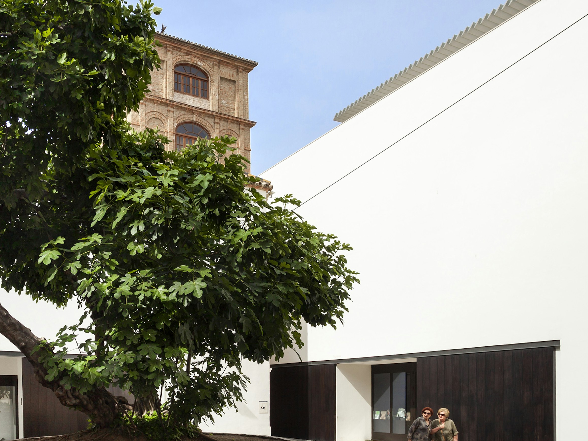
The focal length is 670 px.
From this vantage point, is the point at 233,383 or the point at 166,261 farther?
the point at 233,383

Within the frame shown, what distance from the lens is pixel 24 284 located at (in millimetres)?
10755

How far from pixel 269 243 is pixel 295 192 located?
15141 millimetres

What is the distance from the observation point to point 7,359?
1941 centimetres

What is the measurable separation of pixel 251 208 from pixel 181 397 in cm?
301

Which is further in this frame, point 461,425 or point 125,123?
point 461,425

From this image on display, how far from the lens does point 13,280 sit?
1049 cm

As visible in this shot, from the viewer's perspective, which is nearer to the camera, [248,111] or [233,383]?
[233,383]

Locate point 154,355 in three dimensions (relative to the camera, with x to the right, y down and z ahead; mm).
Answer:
(-1648, 1594, 7858)

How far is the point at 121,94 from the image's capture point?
8.33m

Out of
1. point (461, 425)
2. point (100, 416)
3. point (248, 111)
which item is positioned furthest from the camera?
point (248, 111)

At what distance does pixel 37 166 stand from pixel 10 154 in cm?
41

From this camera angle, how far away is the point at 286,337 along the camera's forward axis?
31.0 ft

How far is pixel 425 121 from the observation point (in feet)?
57.6

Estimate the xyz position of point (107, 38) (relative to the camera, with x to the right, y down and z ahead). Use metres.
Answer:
(-2.23, -2.18, 7.79)

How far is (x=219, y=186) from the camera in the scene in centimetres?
880

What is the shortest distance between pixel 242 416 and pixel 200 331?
42.7 feet

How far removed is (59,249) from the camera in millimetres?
9135

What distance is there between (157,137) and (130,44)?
9.48 ft

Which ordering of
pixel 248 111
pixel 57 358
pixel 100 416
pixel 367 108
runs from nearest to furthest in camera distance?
pixel 57 358, pixel 100 416, pixel 367 108, pixel 248 111

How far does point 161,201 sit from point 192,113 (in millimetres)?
26387

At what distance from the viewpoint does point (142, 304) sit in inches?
320

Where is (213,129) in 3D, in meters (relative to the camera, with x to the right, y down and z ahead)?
(-4.20, -4.74, 34.55)
